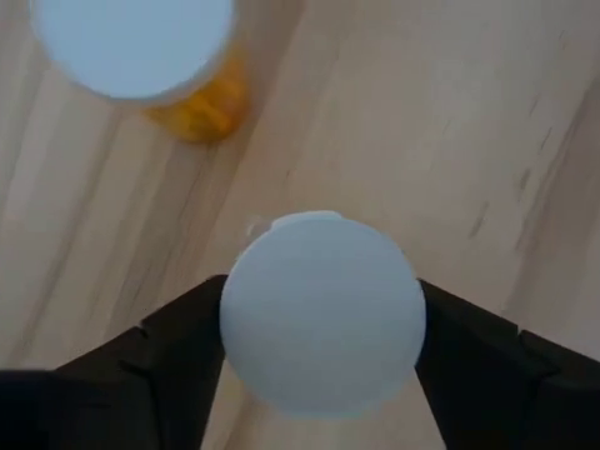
Prompt: depth from camera for the point at (174, 388)
Response: The range from the camera to the point at (174, 388) is 6.7 cm.

Prompt: Calculate the distance from the tabletop at (531, 150) to the point at (544, 314).
Response: Taking depth into account, the tabletop at (531, 150) and the point at (544, 314) are 6.2 cm apart.

Prompt: If you stretched a string from the point at (174, 388) straight to the point at (416, 101), how long would it be?
Response: As the crow flies, the point at (174, 388) to the point at (416, 101) is 13.0 cm.

Prompt: Please verify whether the lens is less than 30 cm from the tabletop at (531, 150).
Response: Yes.

Prompt: Measure the straight-line distance from the point at (549, 200) to the point at (395, 413).
Response: From the point at (549, 200) to the point at (395, 413) it is 9.8 cm.

Prompt: Between the point at (544, 314) and the point at (364, 343), which is at greater depth?
Response: Checking the point at (544, 314) against the point at (364, 343), the farther from the camera turns out to be the point at (544, 314).

Prompt: Estimate how far from the lens the point at (395, 413) is.
Response: From the viewpoint of this photo, the point at (395, 413) is 15.3 cm away.

